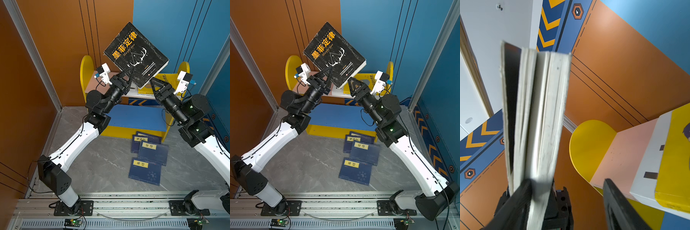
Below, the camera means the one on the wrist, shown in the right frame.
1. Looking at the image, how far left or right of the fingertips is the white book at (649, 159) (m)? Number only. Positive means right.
0.145
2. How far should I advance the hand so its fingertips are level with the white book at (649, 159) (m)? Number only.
0.100
